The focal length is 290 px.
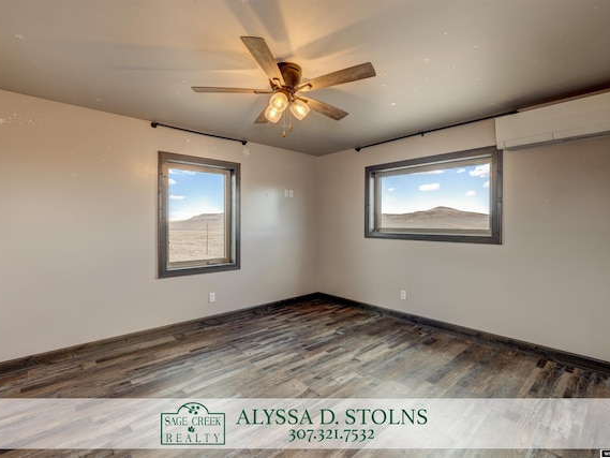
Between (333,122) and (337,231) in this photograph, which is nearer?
(333,122)

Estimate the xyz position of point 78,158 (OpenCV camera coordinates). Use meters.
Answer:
(-2.32, -0.72, 2.83)

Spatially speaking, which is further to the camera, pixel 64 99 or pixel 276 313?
pixel 276 313

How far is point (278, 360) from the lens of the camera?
2798mm

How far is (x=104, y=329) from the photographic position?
2992 mm

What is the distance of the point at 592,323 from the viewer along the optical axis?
2751 millimetres

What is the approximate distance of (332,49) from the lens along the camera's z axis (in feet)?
6.48

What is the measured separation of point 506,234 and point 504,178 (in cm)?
61

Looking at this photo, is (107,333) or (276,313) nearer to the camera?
(107,333)

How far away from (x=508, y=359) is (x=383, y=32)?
3141 mm

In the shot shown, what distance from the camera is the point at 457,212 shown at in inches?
146

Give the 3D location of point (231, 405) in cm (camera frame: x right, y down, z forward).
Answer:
(-55, 131, 210)

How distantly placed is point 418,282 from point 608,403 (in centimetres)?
193

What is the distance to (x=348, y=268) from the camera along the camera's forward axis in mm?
4737

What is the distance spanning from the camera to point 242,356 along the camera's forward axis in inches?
113

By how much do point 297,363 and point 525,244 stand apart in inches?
105

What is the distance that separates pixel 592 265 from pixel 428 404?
207 cm

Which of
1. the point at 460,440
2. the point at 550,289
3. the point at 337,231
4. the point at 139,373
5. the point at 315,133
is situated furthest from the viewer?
the point at 337,231

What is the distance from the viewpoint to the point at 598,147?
2.72m

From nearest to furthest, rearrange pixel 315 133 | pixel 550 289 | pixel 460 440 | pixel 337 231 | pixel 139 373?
pixel 460 440 → pixel 139 373 → pixel 550 289 → pixel 315 133 → pixel 337 231

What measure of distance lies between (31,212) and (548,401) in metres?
4.68

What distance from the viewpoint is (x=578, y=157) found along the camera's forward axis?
2.81 meters

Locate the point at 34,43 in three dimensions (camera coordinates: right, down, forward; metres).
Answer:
(-1.82, -1.24, 1.84)
